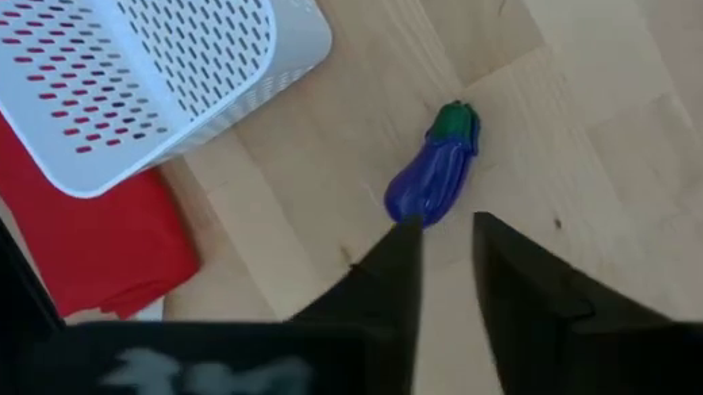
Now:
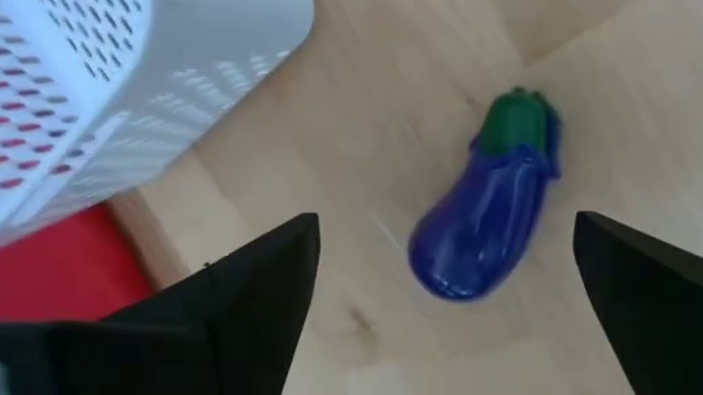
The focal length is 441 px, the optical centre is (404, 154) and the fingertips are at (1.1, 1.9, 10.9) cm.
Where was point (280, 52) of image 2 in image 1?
[310, 66]
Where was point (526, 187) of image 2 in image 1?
[457, 158]
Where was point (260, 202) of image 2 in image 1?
[281, 167]
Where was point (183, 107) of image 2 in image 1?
[252, 98]
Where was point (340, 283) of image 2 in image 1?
[334, 228]
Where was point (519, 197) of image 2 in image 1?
[452, 165]
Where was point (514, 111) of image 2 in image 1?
[453, 114]
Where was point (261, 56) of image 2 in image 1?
[301, 68]
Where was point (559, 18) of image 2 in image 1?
[482, 61]
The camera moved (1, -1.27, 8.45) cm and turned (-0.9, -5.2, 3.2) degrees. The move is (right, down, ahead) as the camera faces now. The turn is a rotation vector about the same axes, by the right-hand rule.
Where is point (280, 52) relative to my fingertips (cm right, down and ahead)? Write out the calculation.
Match in image 1: (310, 66)
Lens distortion: small
Without the rotation = (310, 66) rotated by (0.9, 5.2, -3.2) degrees = (346, 64)
Disparity in x = 346 - 280 = 66 px
Pixels from centre = 346 - 404 = -58 px
Depth = (focal length * move right - pixels from centre * move ahead) / disparity = (441 * 1 - (-58) * 8.45) / 66 = (441 - (-490.1)) / 66 = 931.1 / 66 = 14.1 cm
Right of the camera = (x - centre x) * depth / focal length = (280 - 404) * 14.1 / 441 = -4.0 cm
Down from the camera = (y - centre y) * depth / focal length = (52 - 154) * 14.1 / 441 = -3.3 cm
Offset = (right, down, depth) - fingertips = (-4.0, -3.3, 14.1) - (1.1, 1.9, 10.9) = (-5.1, -5.2, 3.2) cm
Between the fingers? no
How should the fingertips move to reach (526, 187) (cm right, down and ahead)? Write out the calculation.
Match in image 1: (457, 158)
Lens distortion: small
Without the rotation = (457, 158) rotated by (0.9, 5.2, -3.2) degrees = (498, 147)
Disparity in y = 147 - 187 = -40 px
Pixels from centre = 147 - 154 = -7 px
Depth = (focal length * move down - pixels from centre * move ahead) / disparity = (441 * (-1.27) - (-7) * 8.45) / (-40) = (-560.07 - (-59.15)) / (-40) = -500.92 / (-40) = 12.5 cm
Right of the camera = (x - centre x) * depth / focal length = (526 - 404) * 12.5 / 441 = 3.5 cm
Down from the camera = (y - centre y) * depth / focal length = (187 - 154) * 12.5 / 441 = 0.9 cm
Offset = (right, down, depth) - fingertips = (3.5, 0.9, 12.5) - (1.1, 1.9, 10.9) = (2.4, -1.0, 1.6) cm
Between the fingers? no
